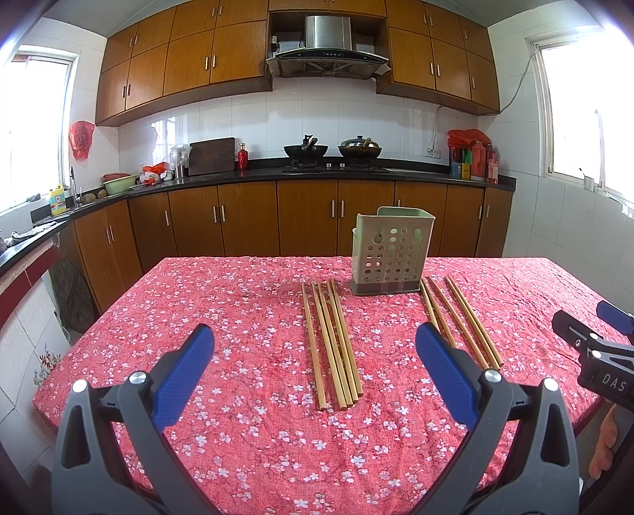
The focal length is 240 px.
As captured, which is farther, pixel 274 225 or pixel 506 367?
pixel 274 225

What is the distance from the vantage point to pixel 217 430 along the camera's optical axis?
0.182 meters

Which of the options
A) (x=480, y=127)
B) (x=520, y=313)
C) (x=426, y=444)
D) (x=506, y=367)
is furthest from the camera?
(x=480, y=127)

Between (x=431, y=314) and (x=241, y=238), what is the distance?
1.408m

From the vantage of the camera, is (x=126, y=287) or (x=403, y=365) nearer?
(x=403, y=365)

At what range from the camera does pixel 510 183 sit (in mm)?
1534

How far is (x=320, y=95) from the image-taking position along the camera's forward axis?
1721mm

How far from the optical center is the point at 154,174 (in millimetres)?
1704

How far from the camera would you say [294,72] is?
5.027 feet

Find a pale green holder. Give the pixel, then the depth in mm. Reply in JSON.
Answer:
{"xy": [390, 256], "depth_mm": 397}

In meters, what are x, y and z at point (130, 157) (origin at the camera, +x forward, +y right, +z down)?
(1.755, -1.859, -1.016)

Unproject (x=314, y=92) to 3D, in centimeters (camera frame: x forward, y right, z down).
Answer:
(170.7, -1.4, -139.5)

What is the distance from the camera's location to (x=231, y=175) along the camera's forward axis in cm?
154.0

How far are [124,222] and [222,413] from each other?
1799 mm

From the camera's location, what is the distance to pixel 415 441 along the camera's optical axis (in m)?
0.169

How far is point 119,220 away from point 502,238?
3084 millimetres

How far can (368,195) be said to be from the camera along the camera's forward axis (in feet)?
4.962

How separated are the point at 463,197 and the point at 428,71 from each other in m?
1.053
